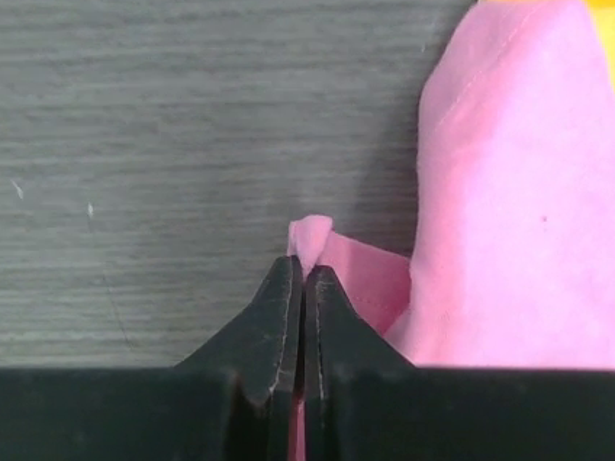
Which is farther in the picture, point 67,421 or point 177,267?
point 177,267

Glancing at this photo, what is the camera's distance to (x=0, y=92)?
161 millimetres

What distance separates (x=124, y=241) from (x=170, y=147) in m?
0.03

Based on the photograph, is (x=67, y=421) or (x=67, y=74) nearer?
(x=67, y=421)

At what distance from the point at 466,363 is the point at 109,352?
99 mm

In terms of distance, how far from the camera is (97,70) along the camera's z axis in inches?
6.39

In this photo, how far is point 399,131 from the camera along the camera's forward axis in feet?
0.54

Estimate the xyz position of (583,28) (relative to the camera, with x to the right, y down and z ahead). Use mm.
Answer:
(76, -56, 152)

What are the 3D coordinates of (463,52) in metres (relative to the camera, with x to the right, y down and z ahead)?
(0.044, -0.050, 0.157)

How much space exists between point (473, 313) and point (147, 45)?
11.8cm

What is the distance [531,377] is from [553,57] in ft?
0.45

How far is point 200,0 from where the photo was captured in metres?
0.16

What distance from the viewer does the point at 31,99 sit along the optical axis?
0.530ft

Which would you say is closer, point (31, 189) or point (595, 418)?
point (595, 418)

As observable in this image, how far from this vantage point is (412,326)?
0.15 metres

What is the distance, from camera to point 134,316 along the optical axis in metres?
0.16

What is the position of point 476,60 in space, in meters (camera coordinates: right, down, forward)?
(0.046, -0.047, 0.154)

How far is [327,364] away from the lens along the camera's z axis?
3.19 inches

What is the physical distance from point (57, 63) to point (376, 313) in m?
0.12

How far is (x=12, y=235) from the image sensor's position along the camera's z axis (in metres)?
0.16

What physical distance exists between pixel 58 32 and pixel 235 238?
78 mm
